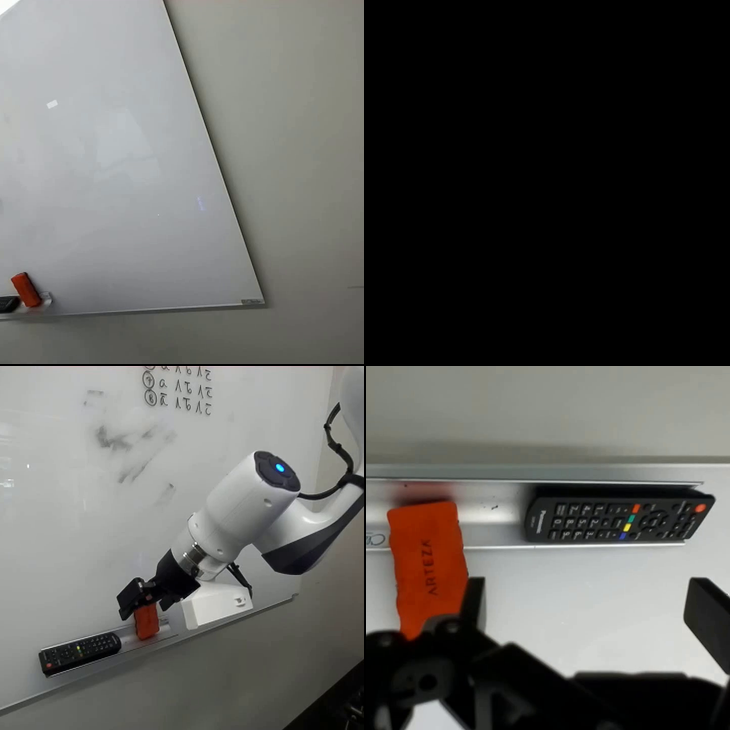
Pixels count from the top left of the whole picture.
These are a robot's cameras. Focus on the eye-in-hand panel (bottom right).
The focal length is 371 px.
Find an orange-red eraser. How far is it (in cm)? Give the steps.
Position in the image: (428, 558)
Opposite edges: (394, 573), (465, 565)
Size in the image = √((465 − 394)² + (573 − 565)²) = 71 px
Actual size ≈ 5.0 cm
Depth = focal length × actual size / size in the image = 371 × 5.0 / 71 = 26.1 cm
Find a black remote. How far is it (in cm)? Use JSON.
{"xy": [618, 517], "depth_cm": 31.4}
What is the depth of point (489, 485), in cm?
29.7
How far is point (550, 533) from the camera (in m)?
0.318
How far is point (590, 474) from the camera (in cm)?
31.0
